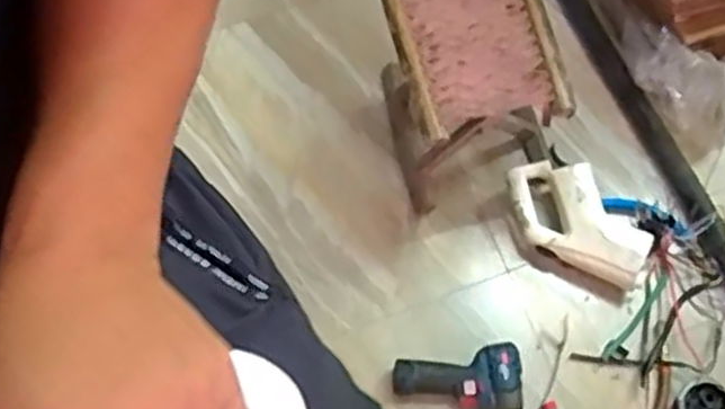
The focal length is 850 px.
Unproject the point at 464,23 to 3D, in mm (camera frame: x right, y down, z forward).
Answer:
(151, -268, 1249)

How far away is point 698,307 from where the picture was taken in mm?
1334

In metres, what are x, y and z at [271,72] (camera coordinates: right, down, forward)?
(-0.160, -0.234, 1.530)

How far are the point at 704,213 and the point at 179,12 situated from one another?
1153 mm

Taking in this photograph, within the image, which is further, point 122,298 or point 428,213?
point 428,213

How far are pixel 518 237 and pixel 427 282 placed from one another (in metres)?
0.172

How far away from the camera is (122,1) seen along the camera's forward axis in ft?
1.111

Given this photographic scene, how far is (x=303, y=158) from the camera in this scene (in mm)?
1453

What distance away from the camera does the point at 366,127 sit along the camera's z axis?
4.922 ft

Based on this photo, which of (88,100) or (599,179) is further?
(599,179)

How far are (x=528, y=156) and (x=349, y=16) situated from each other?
438 mm

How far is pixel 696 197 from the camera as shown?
1353 mm

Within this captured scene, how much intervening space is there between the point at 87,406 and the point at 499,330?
111.1 centimetres

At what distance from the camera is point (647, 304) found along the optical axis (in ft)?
4.394

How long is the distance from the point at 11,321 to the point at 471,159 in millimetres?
1227

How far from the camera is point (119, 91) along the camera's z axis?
335 mm

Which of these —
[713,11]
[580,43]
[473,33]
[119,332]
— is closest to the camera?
[119,332]

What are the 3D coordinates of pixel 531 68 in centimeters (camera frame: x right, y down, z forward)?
(24.2, -19.5, 120.1)

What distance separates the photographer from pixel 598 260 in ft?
4.280

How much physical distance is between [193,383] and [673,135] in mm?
1279

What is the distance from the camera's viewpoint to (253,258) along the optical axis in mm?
608

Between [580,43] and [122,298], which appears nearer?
[122,298]

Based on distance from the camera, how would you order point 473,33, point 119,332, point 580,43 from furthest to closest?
point 580,43 → point 473,33 → point 119,332
